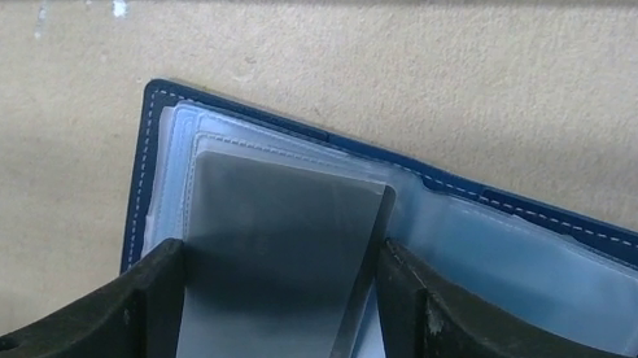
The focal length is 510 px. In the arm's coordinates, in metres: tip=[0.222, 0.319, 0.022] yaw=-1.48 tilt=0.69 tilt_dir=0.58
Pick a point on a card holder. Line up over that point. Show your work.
Card holder: at (607, 287)
Going straight down, the gripper lands at: (282, 250)
Gap right in the picture ≈ 0.085 m
Gap up in the picture ≈ 0.000 m
Picture right, in the arm's axes = (cos(yaw), sin(yaw)) = (cos(-1.48), sin(-1.48)) = (0.091, -0.996)
Picture up, in the arm's axes = (-sin(yaw), cos(yaw)) = (0.996, 0.091)
Move = gap right × picture right + gap up × picture up = 0.085 × (0.091, -0.996) + 0.000 × (0.996, 0.091) = (0.008, -0.085) m
Target = tip + move = (0.222, 0.319) + (0.008, -0.085) = (0.230, 0.234) m
Length of the move = √(0.008² + (-0.085)²) = 0.085 m
Lined up already (within 0.02 m)? 0.085 ≥ 0.02, so no
